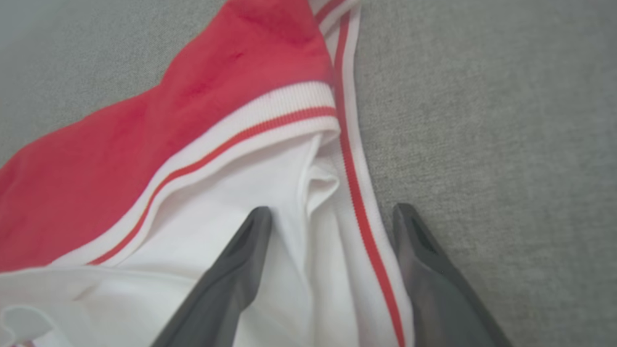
Depth ordering question: point <395, 244> in front of point <63, 130> relative to the camera? Return a boolean. true
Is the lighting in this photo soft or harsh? The lighting is soft, with no harsh shadows.
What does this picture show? A red and white garment with striped ribbed trim lies on a grey surface, with two dark gripper fingers reaching in from the bottom edge.
I need to know: is the garment at pixel <199, 108> nearer the camera than point <436, 262> is? Return a boolean. false
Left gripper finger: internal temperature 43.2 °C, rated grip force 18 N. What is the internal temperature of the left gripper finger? The left gripper finger's internal temperature is 43.2 °C.
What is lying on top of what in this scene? The red and white garment is lying on a grey, fabric-like surface.
